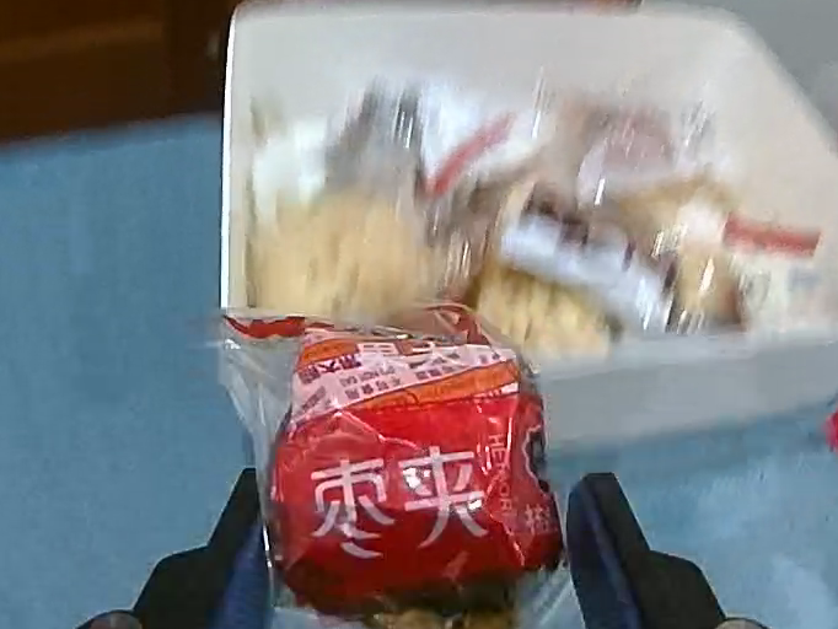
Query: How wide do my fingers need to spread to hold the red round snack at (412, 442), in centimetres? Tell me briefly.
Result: The breadth of the red round snack at (412, 442) is about 3.8 centimetres.
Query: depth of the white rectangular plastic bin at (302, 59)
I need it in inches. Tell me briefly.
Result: The white rectangular plastic bin at (302, 59) has a depth from the camera of 16.2 inches.
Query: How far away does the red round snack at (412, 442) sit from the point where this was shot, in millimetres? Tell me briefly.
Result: The distance from the camera to the red round snack at (412, 442) is 99 millimetres.
